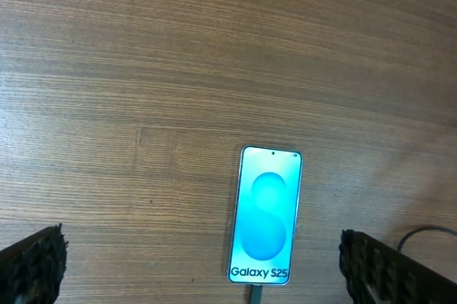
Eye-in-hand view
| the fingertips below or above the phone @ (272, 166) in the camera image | below |
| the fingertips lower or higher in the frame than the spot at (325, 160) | lower |
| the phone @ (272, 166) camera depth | 0.318 m |
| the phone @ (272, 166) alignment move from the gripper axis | right: 0.069 m, down: 0.092 m |
